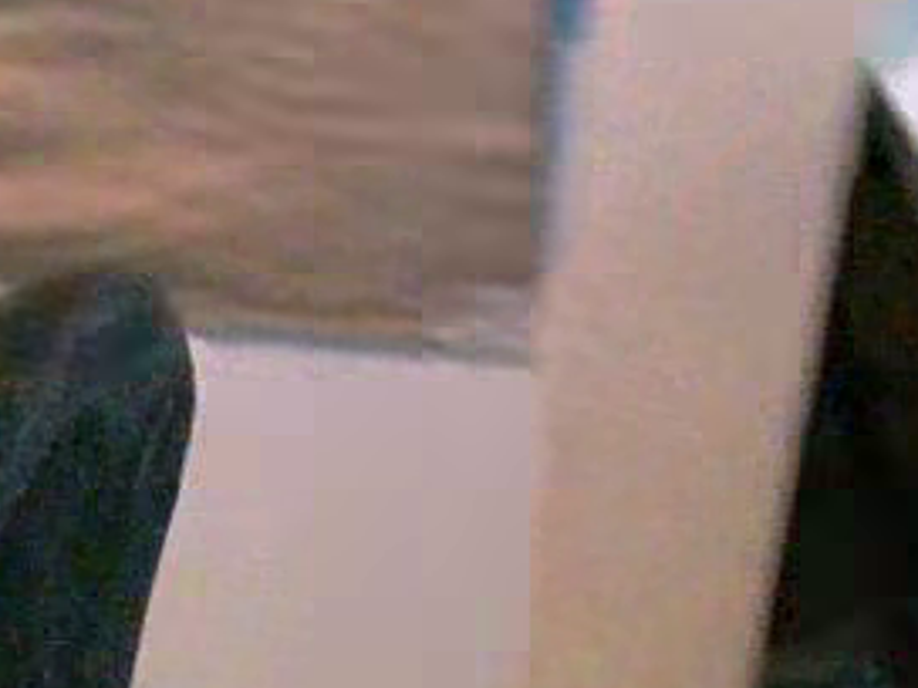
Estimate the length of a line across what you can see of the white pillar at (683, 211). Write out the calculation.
Real span ≈ 9.8 cm
Edge pixels: (555, 195), (839, 232)
Span in the image = √((839 − 555)² + (232 − 195)²) = 286 px
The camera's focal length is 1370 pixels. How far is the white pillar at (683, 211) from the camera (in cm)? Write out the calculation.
Distance = focal length × real span / span in the image = 1370 × 9.8 / 286 = 46.9 cm
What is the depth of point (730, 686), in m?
0.553
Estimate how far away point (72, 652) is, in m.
0.074
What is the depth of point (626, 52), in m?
0.445
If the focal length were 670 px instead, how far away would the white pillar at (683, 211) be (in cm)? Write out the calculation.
Distance = focal length × real span / span in the image = 670 × 9.8 / 286 = 23.0 cm
